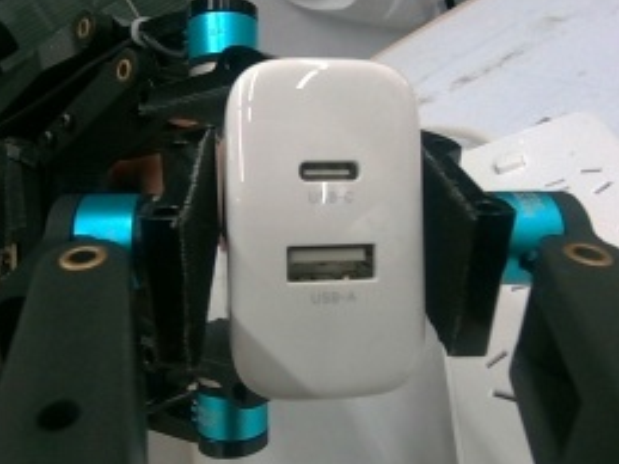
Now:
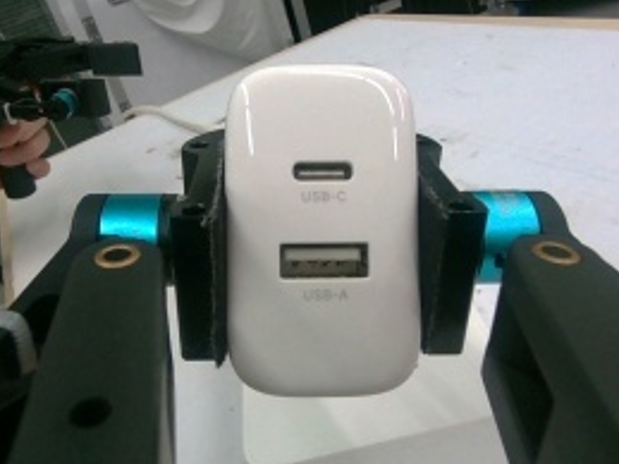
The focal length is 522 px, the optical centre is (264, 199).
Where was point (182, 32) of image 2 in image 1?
[324, 10]
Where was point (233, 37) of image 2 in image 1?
[377, 7]
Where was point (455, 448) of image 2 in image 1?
out of view
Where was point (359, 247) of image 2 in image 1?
moved
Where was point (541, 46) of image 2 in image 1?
out of view
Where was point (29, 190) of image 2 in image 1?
hidden
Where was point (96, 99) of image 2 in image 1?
hidden
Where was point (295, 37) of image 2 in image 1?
out of view
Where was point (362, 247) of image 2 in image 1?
moved
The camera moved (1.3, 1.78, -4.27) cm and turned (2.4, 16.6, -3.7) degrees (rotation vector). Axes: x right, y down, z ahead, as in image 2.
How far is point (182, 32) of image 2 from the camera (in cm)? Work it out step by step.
In image 1: (324, 10)
Lens distortion: small
Corrected for the turn = (324, 10) rotated by (-2.4, -16.6, 3.7) degrees = (183, 33)
Disparity in x = 183 - 182 = 1 px, too small to triangulate
Depth ≈ 172.0 cm
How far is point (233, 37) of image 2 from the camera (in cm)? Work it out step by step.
In image 1: (377, 7)
Lens distortion: small
Corrected for the turn = (377, 7) rotated by (-2.4, -16.6, 3.7) degrees = (235, 38)
Disparity in x = 235 - 233 = 2 px, too small to triangulate
Depth ≈ 178.2 cm
